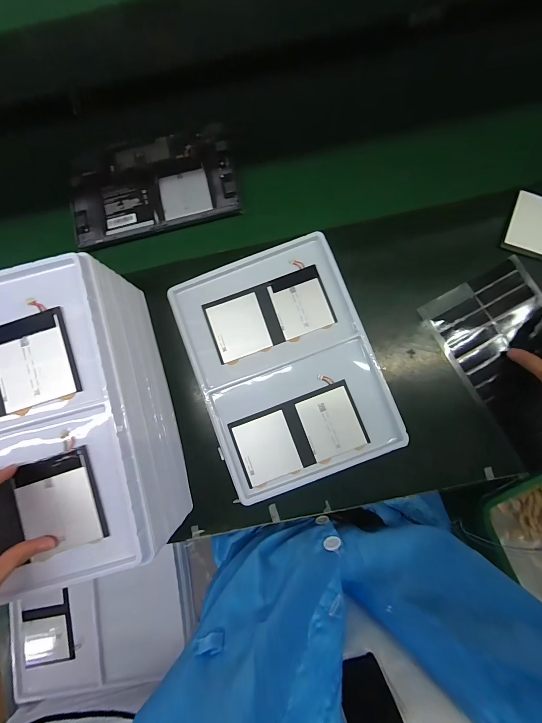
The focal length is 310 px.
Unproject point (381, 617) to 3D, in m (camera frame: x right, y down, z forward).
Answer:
(0.088, 0.203, 0.245)

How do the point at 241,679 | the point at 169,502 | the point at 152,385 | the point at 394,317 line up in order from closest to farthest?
the point at 241,679 < the point at 169,502 < the point at 152,385 < the point at 394,317

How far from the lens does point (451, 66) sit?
48.6 cm

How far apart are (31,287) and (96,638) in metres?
0.62

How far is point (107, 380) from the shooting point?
0.31 m

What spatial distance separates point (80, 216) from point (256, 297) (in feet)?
0.98

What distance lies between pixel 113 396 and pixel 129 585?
460 mm

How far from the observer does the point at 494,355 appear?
0.42m

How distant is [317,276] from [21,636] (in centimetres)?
81.1

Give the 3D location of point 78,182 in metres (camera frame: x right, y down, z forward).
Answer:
(-0.299, -0.278, 0.481)

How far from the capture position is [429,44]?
493 millimetres

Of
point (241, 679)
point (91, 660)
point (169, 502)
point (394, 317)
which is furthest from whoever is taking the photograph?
point (91, 660)

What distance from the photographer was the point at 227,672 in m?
0.24

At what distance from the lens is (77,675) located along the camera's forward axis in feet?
1.80

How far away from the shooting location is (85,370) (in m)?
0.32

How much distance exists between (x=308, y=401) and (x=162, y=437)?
197 mm

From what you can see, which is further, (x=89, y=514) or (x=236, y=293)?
(x=236, y=293)

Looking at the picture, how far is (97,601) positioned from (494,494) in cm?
73.0

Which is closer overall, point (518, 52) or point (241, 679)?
point (241, 679)

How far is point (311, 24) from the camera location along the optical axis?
19.06 inches

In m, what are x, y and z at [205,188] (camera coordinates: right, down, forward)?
(-0.100, -0.263, 0.471)

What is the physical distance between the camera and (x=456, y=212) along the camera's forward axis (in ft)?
1.50
